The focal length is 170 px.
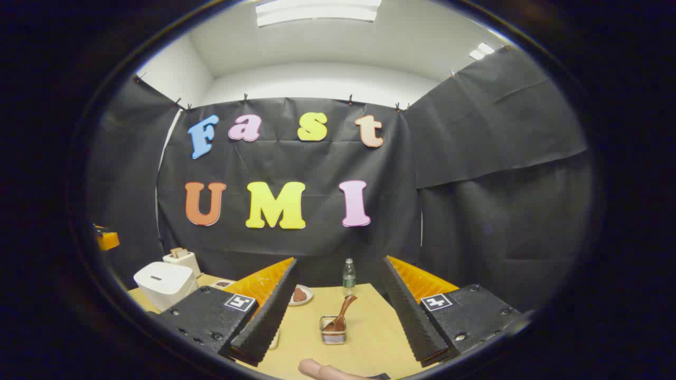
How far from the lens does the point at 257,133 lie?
0.961m

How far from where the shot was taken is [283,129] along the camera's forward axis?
3.298 ft

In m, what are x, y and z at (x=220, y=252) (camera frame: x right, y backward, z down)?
(-0.717, -0.782, 0.407)

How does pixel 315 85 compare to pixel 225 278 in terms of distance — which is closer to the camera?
pixel 225 278

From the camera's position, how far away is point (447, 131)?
82.4 centimetres

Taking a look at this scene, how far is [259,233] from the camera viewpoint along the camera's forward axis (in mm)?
883

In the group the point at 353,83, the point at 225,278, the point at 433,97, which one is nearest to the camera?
the point at 225,278

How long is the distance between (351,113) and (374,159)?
0.444 meters

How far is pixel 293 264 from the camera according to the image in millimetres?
135

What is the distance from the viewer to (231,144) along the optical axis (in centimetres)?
90.7

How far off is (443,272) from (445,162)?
746 mm

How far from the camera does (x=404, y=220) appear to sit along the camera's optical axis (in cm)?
103.7

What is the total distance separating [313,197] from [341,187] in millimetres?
180

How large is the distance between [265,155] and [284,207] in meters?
0.388

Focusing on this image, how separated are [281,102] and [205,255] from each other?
4.194ft

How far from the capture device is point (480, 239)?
23.47 inches

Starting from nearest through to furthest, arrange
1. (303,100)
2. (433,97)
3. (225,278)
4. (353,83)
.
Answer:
(225,278)
(433,97)
(303,100)
(353,83)

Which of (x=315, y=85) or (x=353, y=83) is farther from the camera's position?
(x=353, y=83)

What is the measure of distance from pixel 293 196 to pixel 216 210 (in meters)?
0.502

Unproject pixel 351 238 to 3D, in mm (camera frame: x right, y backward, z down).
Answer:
(75, -981, 310)

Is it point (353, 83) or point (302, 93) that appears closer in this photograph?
point (302, 93)

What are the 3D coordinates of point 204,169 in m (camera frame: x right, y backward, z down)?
(-0.871, -0.835, -0.175)

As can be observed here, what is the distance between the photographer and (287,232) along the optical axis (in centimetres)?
92.7
